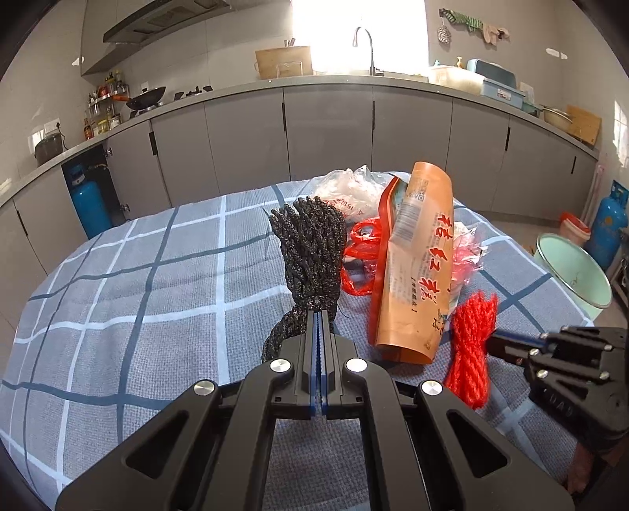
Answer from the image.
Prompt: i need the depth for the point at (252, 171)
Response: about 120.9 centimeters

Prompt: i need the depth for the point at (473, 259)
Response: about 20.4 centimeters

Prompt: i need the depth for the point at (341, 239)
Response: about 15.5 centimeters

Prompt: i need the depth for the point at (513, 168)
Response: about 102.9 centimeters

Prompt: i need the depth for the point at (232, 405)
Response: about 6.5 centimeters

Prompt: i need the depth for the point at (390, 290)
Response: about 15.7 centimeters

